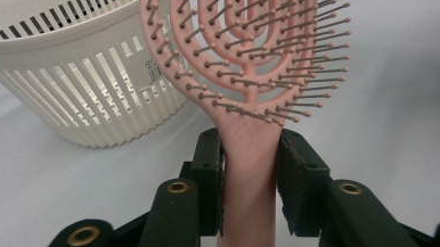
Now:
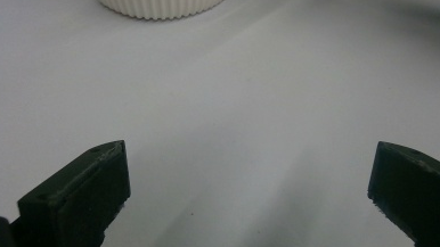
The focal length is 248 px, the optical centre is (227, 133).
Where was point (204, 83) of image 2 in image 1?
hidden
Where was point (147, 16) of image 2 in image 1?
[102, 145]
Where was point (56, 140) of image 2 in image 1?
out of view
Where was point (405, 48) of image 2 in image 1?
[406, 120]
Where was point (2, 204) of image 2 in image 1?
out of view
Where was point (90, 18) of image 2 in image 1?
[48, 154]
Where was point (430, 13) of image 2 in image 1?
[431, 58]
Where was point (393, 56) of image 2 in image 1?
[392, 137]
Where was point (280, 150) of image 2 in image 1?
out of view
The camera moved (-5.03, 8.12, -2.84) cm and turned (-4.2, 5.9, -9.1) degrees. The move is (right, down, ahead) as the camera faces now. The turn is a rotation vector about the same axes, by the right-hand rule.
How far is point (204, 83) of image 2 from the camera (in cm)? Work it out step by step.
Match in image 1: hidden, so can't triangulate
Estimated depth ≈ 18.8 cm
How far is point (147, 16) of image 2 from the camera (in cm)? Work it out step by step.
Match in image 1: (102, 145)
Lens distortion: small
Corrected for the turn = (102, 145) rotated by (4.2, -5.9, 9.1) degrees = (69, 104)
Parallax in y = 104 − 16 = 88 px
Pixels from centre = 104 − 133 = -29 px
Depth = (focal length × move down − pixels from centre × move ahead) ÷ parallax = (248 × 8.12 − (-29) × (-2.84)) ÷ 88 = (2013.76 − 82.36) ÷ 88 = 1931.4 ÷ 88 = 21.9 cm
